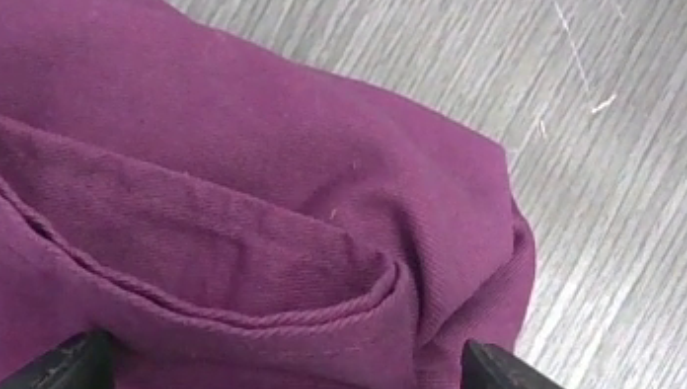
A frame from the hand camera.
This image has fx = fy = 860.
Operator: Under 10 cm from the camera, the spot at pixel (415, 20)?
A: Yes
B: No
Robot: B: No
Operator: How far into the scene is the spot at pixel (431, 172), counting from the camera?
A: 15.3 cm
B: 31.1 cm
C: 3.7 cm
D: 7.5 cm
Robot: A: 15.3 cm
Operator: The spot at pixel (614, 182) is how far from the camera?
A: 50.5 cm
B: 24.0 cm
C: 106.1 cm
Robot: B: 24.0 cm
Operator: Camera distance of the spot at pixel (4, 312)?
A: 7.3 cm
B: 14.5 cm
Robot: B: 14.5 cm
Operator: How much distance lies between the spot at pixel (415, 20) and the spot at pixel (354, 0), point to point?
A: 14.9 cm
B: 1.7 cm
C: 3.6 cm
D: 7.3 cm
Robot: B: 1.7 cm
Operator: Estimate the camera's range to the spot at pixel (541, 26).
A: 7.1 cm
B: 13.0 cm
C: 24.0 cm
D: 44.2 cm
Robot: C: 24.0 cm
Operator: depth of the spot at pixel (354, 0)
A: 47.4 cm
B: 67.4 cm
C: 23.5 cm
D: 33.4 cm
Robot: C: 23.5 cm
